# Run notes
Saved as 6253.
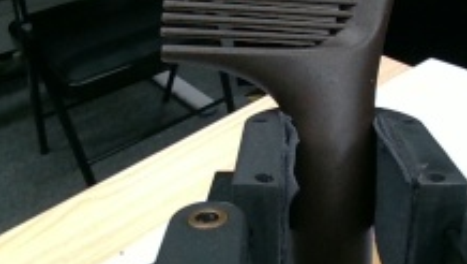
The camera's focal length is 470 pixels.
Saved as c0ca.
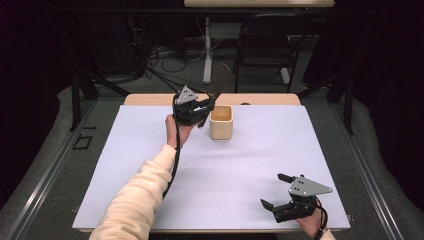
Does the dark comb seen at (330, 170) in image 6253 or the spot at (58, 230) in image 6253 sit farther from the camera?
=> the spot at (58, 230) in image 6253
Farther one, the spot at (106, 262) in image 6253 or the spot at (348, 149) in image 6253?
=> the spot at (106, 262) in image 6253
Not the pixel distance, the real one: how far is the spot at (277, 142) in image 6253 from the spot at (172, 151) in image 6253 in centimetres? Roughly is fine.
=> 36cm
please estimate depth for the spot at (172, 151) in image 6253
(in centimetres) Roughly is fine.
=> 44cm
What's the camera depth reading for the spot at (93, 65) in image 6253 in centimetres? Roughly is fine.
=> 103cm
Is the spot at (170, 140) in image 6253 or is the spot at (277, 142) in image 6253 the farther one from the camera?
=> the spot at (170, 140) in image 6253
